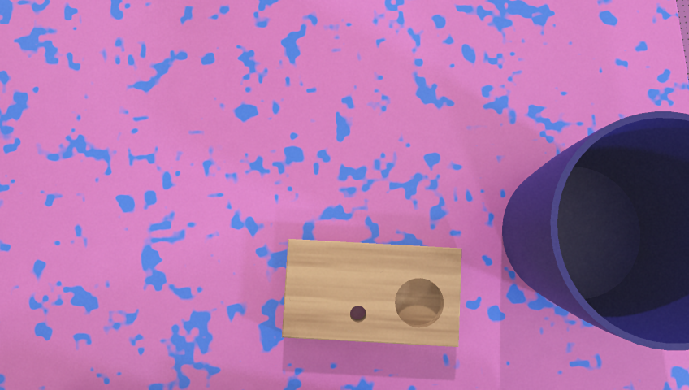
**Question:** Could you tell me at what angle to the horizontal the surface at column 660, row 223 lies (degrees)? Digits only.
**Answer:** 83

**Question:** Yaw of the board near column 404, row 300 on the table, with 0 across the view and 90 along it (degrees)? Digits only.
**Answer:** 3

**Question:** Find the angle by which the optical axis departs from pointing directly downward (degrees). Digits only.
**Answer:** 5

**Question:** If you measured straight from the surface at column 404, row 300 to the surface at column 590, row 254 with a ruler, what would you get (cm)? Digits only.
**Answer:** 8

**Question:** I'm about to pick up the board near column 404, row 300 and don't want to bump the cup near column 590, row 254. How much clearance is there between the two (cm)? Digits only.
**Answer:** 2

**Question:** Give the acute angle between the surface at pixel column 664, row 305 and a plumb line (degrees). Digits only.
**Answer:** 6

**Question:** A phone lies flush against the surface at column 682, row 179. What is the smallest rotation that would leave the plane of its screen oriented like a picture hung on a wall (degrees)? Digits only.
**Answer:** 5

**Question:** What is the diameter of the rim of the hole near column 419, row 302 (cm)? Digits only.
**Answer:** 2

